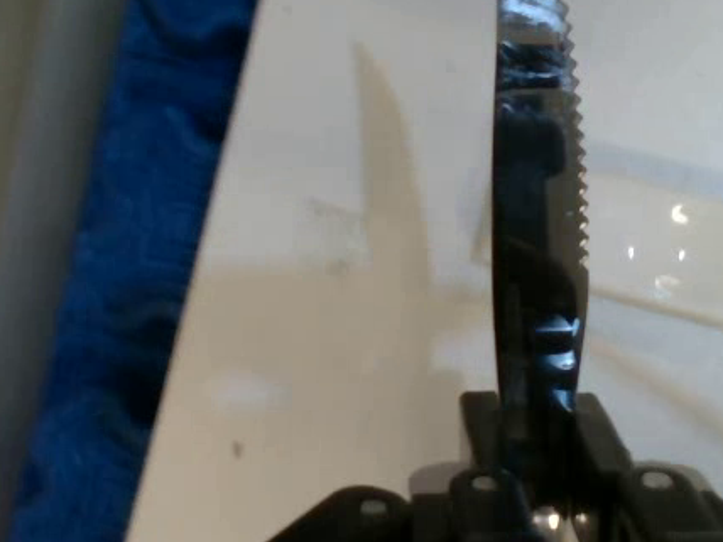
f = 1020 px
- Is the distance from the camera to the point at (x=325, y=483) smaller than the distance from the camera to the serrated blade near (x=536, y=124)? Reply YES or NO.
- NO
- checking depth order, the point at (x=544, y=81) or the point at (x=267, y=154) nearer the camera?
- the point at (x=544, y=81)
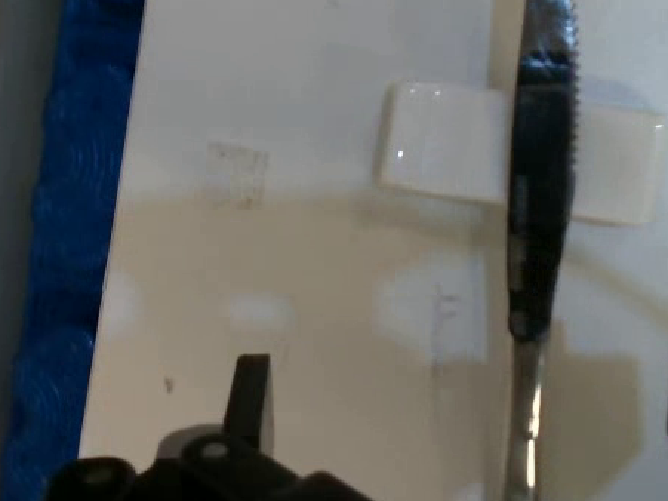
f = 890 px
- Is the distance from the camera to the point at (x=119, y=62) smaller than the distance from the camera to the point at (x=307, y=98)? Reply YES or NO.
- NO
